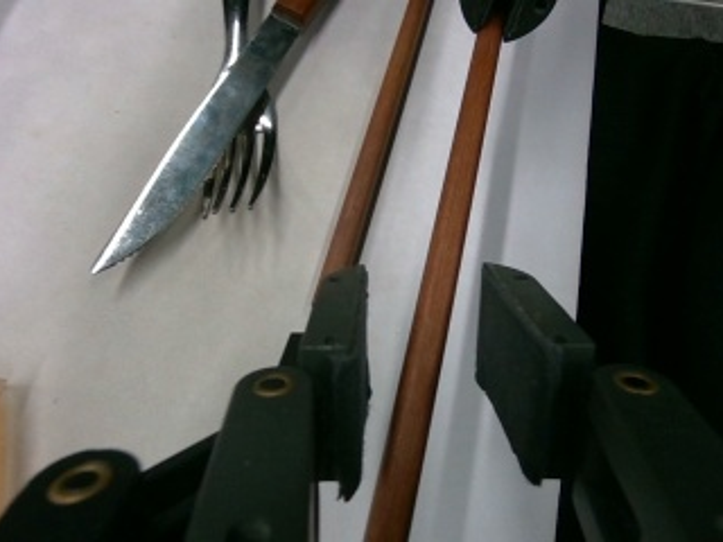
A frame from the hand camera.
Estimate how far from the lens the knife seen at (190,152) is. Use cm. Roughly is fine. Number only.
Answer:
16
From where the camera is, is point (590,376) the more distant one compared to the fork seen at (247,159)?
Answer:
No
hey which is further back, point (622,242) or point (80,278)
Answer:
point (622,242)
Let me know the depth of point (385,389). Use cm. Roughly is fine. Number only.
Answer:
14
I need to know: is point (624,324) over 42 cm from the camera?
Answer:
No
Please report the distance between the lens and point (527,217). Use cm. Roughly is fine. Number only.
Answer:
16
